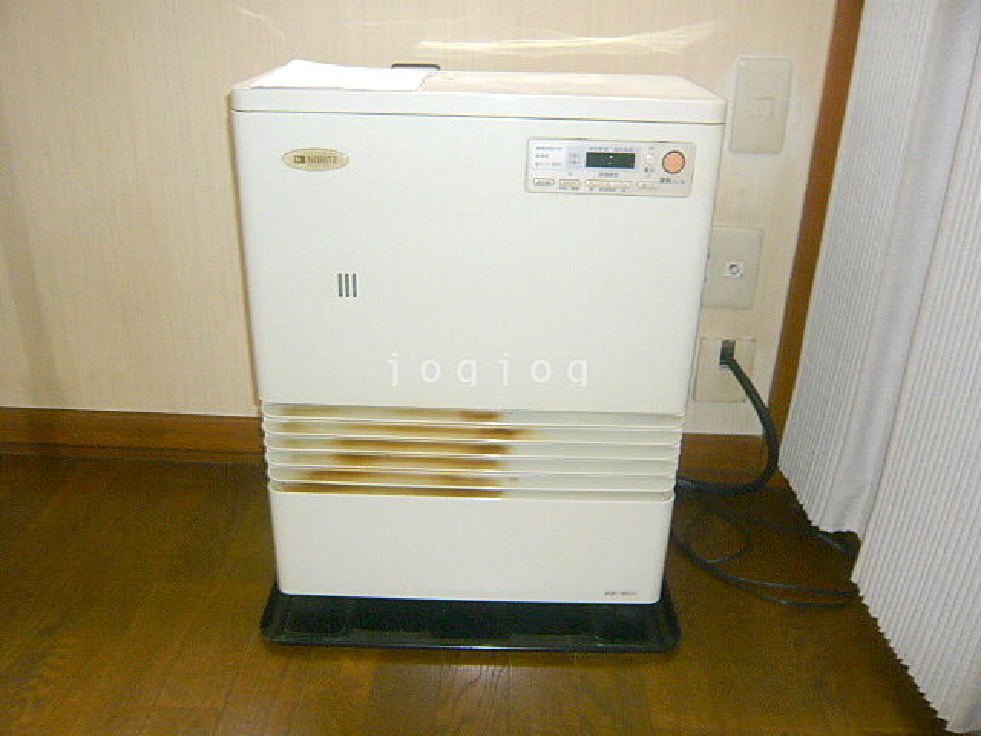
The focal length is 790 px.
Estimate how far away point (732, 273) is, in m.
1.14
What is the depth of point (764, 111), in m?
1.05
